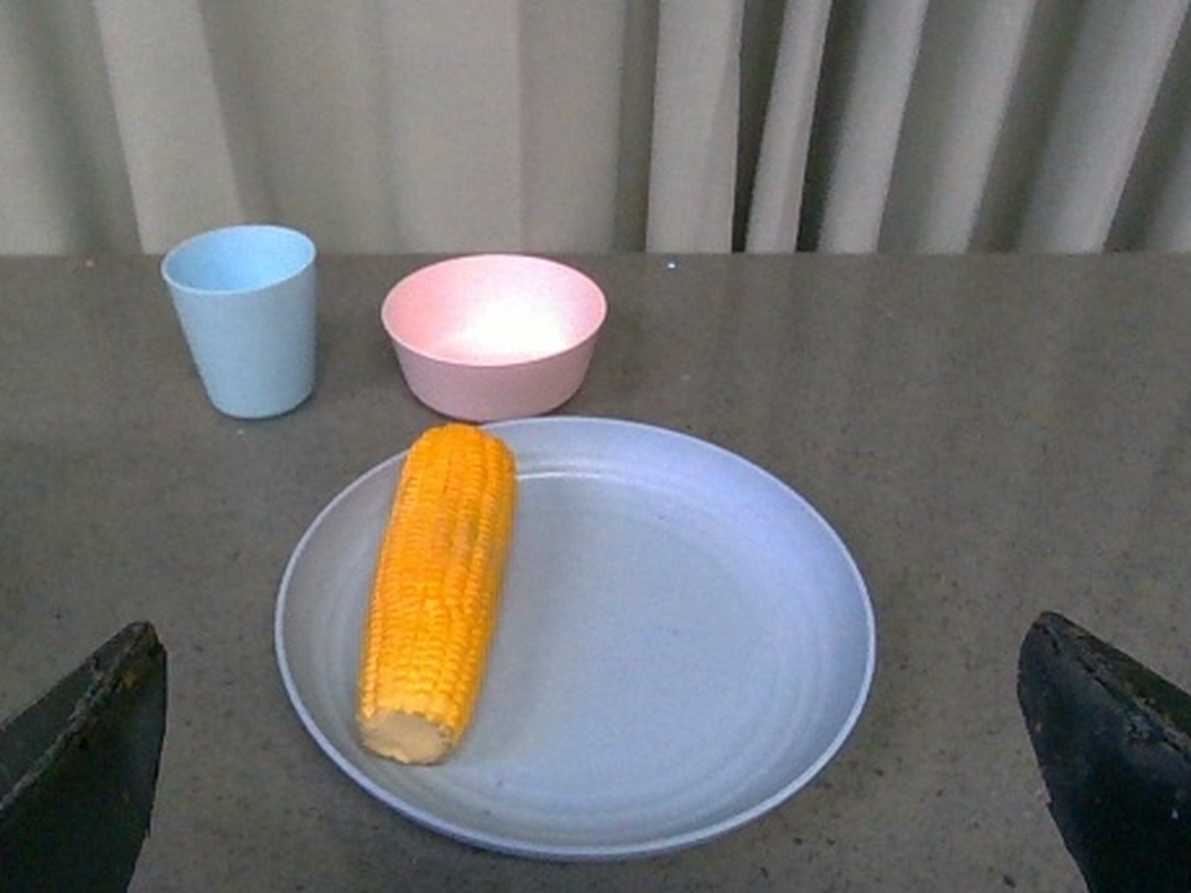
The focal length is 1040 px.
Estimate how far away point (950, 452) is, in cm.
52.0
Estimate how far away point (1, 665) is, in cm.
40.7
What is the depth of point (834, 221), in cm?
69.9
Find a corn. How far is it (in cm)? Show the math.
Position in the image: (437, 590)
Endpoints: (374, 581), (496, 605)
Apparent size = √((496 − 374)² + (605 − 581)²) = 124 px
Physical size ≈ 4.6 cm
Depth = focal length × physical size ÷ apparent size = 1040 × 4.6 ÷ 124 = 38.6 cm
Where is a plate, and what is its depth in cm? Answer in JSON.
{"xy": [678, 673], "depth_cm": 39.3}
